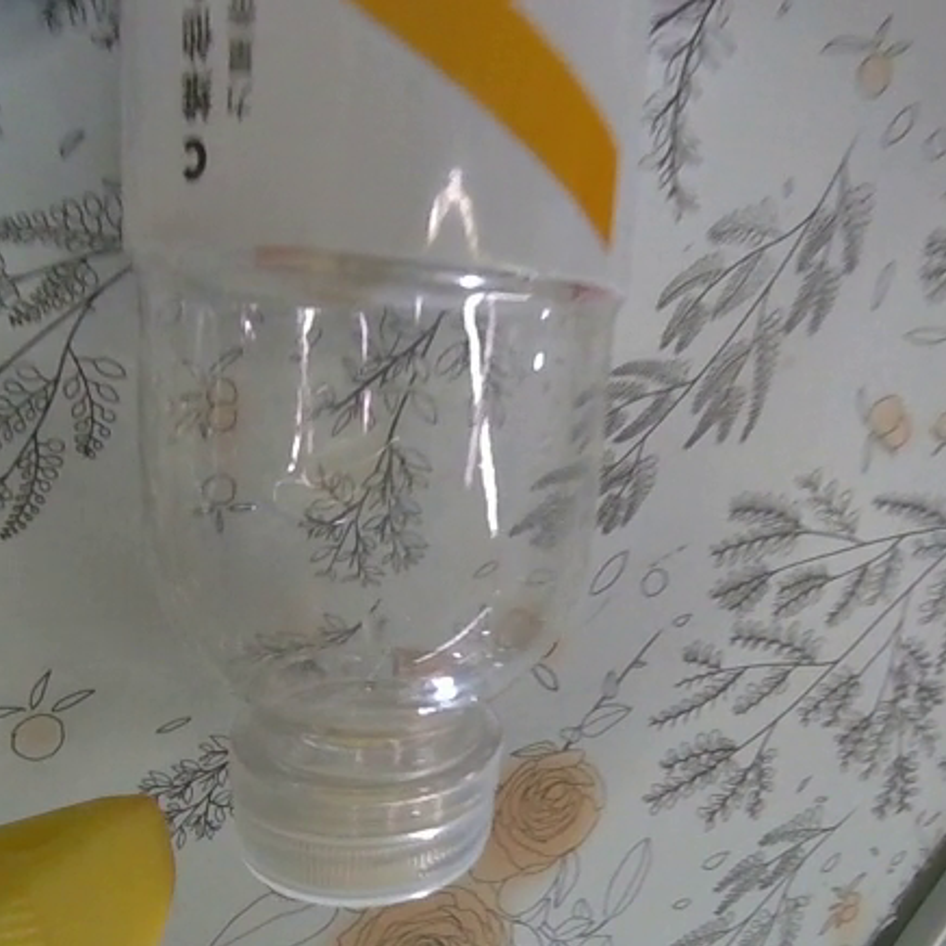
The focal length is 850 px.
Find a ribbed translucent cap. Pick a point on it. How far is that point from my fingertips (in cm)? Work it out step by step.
Where the fingertips would meet: pixel (570, 831), depth: about 9.4 cm
Ribbed translucent cap: pixel (365, 814), depth: about 11.4 cm
Forward = object depth - fingertip depth = 11.4 - 9.4 = 2.0 cm
Right of the fingertips: about -2.7 cm
Down from the fingertips: about 0.5 cm
Total distance = sqrt(forward^2 + right^2 + down^2) = sqrt(2.0^2 + (-2.7)^2 + 0.5^2) = 3.4 cm
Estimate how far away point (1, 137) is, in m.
0.126
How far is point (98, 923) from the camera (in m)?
0.082
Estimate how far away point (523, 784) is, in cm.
18.1
